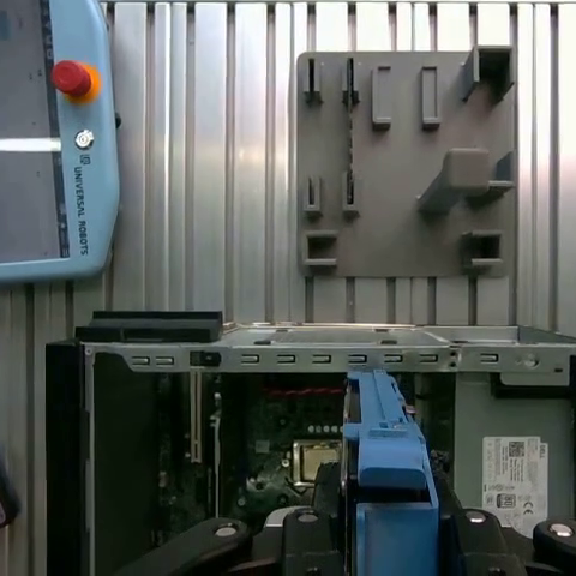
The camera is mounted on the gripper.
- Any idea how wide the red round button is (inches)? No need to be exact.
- 1 inch
